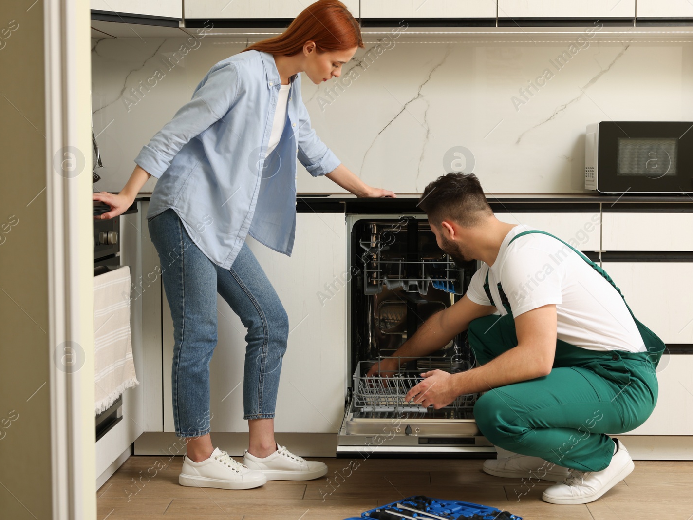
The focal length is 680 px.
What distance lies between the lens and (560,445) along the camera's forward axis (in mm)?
1735

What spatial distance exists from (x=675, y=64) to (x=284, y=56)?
1.59 metres

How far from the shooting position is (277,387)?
6.68ft

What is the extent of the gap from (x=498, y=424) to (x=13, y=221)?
1211mm

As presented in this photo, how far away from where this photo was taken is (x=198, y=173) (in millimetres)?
1854

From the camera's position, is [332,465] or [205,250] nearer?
[205,250]

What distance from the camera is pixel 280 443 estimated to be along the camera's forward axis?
228 centimetres

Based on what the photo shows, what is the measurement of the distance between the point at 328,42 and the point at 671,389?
4.87 ft

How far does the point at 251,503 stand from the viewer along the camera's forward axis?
6.17ft

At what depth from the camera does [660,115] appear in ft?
8.49

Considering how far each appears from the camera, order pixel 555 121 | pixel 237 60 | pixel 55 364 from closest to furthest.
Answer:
pixel 55 364 < pixel 237 60 < pixel 555 121

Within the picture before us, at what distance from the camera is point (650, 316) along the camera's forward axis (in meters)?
2.12

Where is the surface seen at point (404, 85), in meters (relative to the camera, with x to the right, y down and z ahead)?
(0.22, -0.67, 2.63)

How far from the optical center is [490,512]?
1710mm

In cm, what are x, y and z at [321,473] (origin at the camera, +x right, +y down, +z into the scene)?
(-7, 64, 206)

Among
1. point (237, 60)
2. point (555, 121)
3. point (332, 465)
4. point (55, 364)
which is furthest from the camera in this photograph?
point (555, 121)

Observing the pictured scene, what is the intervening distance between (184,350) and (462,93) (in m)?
1.46

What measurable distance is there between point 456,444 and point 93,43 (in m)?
2.00

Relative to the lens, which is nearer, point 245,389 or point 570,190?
point 245,389

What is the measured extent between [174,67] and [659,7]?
1.75 meters

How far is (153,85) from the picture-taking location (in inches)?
104

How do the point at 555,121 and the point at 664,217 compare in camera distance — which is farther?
the point at 555,121

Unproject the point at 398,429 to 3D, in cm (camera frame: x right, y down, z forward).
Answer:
(13, 43, 171)
